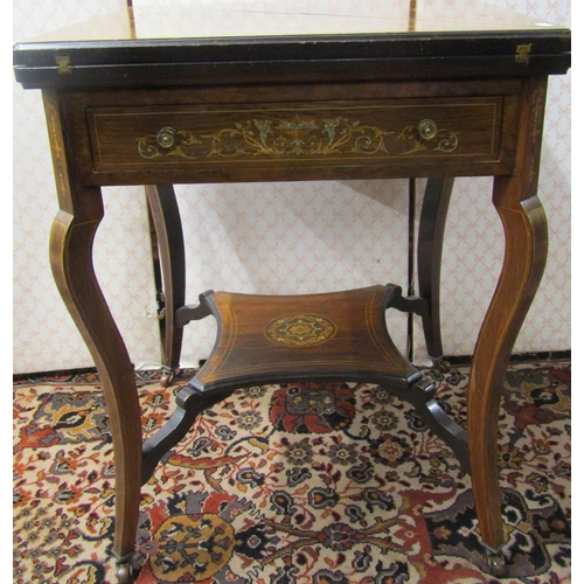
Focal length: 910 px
Give your best guess for how wide the curved table leg at (507, 314) is.
a) 8.8 cm
b) 4.3 cm
b
Give the true size of the curved table leg at (507, 314) along its longest axis.
a) 60.0 cm
b) 240.8 cm
c) 120.2 cm
a
In this picture, how far from the camera is the curved table leg at (507, 314)?
a) 68.9 cm
b) 42.1 cm
c) 112.9 cm
c
